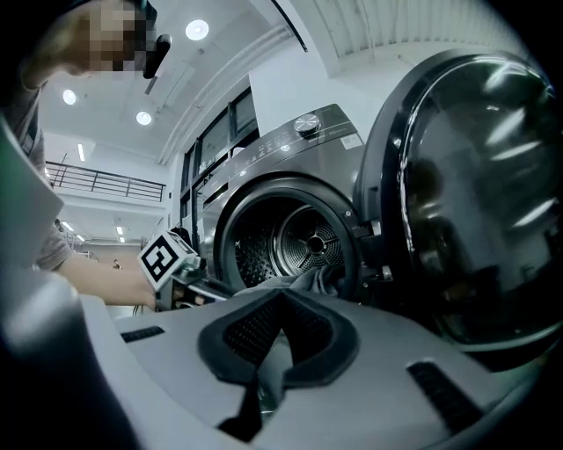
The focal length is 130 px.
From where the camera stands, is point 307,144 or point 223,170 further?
point 223,170

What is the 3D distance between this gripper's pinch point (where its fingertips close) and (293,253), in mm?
706

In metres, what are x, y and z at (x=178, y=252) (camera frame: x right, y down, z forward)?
(-0.141, 0.040, 0.152)

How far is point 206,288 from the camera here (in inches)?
6.62

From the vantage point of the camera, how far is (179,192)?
3.60m

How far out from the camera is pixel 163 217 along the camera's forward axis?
3748 mm

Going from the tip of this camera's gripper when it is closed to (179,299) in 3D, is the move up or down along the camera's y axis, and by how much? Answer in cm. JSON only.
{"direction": "down", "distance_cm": 5.2}

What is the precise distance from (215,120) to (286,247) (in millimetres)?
4440

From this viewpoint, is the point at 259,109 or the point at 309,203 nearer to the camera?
the point at 309,203

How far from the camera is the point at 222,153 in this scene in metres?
2.44

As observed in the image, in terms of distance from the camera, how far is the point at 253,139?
2155 millimetres

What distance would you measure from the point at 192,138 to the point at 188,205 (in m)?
2.29

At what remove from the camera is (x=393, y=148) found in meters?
0.13

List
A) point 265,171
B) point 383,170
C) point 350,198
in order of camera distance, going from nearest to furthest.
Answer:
point 383,170 → point 350,198 → point 265,171

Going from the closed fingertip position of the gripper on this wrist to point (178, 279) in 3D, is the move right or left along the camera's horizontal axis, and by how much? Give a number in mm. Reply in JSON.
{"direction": "left", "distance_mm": 132}

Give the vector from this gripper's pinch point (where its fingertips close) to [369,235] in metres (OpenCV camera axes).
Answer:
(0.148, -0.034, 0.084)

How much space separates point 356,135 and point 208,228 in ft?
1.73

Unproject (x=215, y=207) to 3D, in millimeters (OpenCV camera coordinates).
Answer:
(-236, -55, 440)

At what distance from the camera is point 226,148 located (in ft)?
7.76

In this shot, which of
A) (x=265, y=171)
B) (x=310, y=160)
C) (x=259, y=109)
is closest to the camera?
(x=310, y=160)

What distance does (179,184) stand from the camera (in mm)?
3610

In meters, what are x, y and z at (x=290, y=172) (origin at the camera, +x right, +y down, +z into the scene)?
(0.022, -0.119, 0.299)

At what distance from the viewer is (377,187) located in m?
0.15

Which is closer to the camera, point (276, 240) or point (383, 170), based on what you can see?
point (383, 170)

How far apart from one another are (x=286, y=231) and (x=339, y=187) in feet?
2.00

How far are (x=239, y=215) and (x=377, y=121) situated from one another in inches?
15.58

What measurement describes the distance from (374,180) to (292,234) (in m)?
0.67
